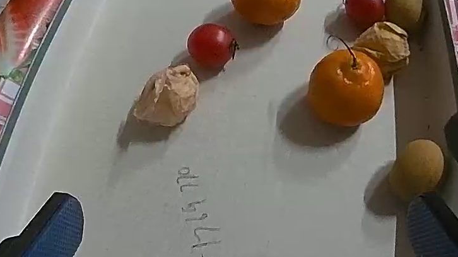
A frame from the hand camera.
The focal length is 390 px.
Q1. If a robot mixed up left and right and fetched what it thought was the left one of the red tomato seen at (213, 46) and the small yellow fruit seen at (416, 172) in this image, which would it bring, the small yellow fruit seen at (416, 172) or the red tomato seen at (213, 46)?
A1. the small yellow fruit

Q2. Does the small yellow fruit seen at (416, 172) appear somewhere other than right of the photo's centre?
A2. no

Q3. If a horizontal line sweeps down the photo from its top edge, which would it touch first, the red tomato seen at (213, 46) or the small yellow fruit seen at (416, 172)?
A3. the red tomato

